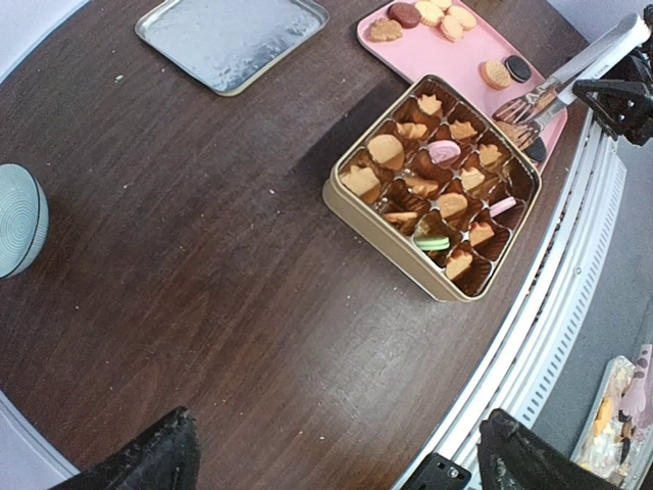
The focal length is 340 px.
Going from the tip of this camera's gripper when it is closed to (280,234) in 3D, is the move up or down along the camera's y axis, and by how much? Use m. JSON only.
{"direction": "up", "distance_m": 0.073}

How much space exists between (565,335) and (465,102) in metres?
0.324

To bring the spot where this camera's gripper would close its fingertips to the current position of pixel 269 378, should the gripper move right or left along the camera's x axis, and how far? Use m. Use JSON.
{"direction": "left", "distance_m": 0.062}

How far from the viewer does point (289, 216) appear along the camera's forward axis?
329mm

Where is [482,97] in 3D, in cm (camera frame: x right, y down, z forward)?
(19.7, -21.2, 40.2)

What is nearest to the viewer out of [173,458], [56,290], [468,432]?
[173,458]

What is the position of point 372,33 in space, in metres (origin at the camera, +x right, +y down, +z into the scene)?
(0.047, -0.279, 0.370)

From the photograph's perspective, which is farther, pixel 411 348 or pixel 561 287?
pixel 561 287

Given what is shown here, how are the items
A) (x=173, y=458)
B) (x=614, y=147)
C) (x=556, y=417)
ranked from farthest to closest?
(x=614, y=147) > (x=556, y=417) > (x=173, y=458)

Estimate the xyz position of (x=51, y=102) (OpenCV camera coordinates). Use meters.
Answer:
(-0.341, -0.183, 0.287)

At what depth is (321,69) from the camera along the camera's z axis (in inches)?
14.18

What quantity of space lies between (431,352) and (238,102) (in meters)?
0.334

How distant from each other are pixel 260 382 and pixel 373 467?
0.150 metres

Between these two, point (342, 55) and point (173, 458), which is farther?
point (342, 55)

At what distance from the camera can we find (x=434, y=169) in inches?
12.61

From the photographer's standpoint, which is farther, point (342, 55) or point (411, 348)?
point (342, 55)

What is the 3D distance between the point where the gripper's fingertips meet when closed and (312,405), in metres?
0.235

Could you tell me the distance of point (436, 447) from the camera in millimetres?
327

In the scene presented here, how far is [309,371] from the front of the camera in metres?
0.313

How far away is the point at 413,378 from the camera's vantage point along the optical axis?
333mm

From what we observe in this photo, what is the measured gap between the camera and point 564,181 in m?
0.420

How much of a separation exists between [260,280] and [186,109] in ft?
0.654

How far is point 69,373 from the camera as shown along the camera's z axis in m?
0.260

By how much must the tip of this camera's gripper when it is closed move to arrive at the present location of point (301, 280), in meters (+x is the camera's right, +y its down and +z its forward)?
(-0.033, -0.030, 0.230)

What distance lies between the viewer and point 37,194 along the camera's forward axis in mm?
224

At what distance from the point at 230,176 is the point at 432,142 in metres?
0.206

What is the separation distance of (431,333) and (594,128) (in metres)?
0.488
